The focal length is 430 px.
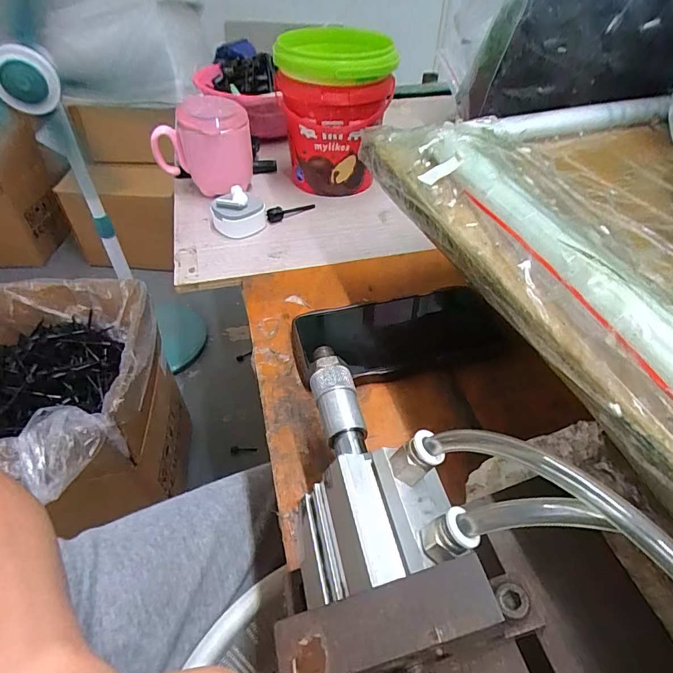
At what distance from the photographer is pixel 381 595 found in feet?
0.45

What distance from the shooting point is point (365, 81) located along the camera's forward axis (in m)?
0.44

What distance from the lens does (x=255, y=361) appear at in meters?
0.34

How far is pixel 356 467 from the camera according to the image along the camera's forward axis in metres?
0.17

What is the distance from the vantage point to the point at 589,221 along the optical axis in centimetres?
22.0

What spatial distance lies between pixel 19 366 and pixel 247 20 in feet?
3.68

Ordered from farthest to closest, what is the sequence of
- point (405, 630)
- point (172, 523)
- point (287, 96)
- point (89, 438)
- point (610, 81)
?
point (89, 438)
point (287, 96)
point (172, 523)
point (610, 81)
point (405, 630)

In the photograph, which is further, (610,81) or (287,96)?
(287,96)

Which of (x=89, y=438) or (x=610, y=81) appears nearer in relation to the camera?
(x=610, y=81)

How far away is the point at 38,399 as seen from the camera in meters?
0.76

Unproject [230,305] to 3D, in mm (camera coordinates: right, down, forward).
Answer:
(-358, -106, 1432)

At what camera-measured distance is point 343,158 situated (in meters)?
0.49

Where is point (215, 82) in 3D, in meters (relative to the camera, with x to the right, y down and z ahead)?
(-0.174, -0.367, 0.617)

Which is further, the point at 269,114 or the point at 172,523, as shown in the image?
the point at 269,114

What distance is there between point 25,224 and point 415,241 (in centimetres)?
168.9

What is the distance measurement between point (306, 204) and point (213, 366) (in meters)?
0.87

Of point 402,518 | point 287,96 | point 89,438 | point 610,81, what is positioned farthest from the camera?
point 89,438

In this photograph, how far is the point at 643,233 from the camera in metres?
0.22

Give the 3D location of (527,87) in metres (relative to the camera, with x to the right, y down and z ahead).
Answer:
(0.165, -0.215, 0.367)

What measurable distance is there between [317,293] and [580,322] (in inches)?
10.36

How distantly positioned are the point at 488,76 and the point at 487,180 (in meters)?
0.23

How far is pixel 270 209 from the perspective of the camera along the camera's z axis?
0.47m

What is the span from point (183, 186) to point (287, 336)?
31.2 centimetres
